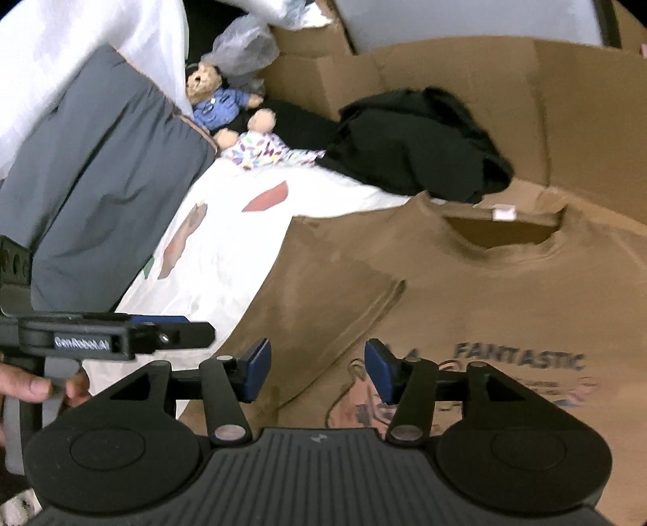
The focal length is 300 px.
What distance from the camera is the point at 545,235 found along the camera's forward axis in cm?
26.0

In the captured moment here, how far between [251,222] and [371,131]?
224 mm

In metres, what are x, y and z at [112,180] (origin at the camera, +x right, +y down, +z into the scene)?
(-0.399, -0.180, 0.456)

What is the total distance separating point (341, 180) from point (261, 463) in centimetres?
45.3

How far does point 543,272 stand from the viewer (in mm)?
231

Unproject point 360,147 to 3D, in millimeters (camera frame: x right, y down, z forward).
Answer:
(58, -188, 417)

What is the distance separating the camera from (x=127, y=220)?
0.497 metres

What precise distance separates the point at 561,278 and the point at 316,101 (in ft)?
1.897

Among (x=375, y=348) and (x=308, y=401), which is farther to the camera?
(x=308, y=401)

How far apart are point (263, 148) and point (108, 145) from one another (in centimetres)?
33.9

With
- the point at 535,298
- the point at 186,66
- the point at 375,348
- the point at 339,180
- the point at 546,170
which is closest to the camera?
the point at 375,348

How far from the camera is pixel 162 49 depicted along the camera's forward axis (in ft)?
1.630

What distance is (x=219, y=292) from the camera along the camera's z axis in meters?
0.421

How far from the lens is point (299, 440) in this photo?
5.5 centimetres

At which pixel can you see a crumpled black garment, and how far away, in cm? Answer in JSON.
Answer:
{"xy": [416, 146], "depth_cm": 37.0}

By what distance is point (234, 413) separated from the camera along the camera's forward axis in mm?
64

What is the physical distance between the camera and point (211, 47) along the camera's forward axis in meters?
0.566

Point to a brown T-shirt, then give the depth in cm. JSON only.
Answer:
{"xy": [464, 291], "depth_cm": 26.2}

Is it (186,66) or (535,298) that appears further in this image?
(186,66)

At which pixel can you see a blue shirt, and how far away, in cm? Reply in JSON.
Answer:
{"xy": [218, 101], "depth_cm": 61.3}

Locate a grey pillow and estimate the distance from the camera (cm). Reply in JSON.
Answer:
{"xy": [96, 177], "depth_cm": 43.9}
